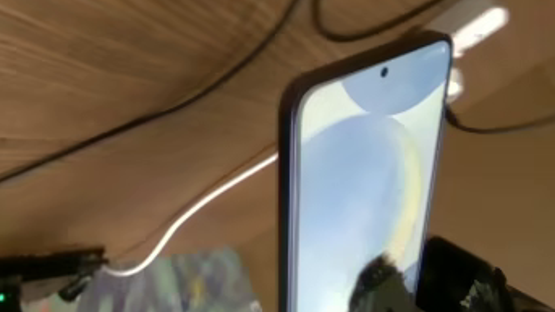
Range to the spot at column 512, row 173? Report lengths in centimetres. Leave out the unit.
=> 80.1
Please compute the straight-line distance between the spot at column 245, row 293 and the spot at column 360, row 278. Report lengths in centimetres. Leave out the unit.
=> 95.0
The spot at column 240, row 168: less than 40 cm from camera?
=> no
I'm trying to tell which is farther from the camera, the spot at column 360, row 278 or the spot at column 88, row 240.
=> spot at column 88, row 240
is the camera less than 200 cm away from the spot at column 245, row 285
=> yes
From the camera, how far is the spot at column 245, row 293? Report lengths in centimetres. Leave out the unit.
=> 111.7
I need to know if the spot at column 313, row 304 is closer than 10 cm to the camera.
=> no
